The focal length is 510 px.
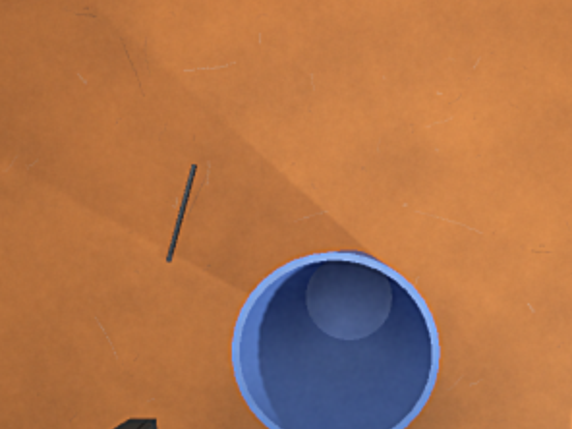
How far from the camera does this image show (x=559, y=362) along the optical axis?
291mm

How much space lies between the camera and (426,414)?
0.308 meters

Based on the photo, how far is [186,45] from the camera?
0.322 m

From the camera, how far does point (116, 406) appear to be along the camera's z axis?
1.122 ft

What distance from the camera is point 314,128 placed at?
31.1 centimetres

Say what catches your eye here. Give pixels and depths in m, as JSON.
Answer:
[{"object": "cup", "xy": [335, 352], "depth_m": 0.291}]

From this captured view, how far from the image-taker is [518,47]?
0.945 ft
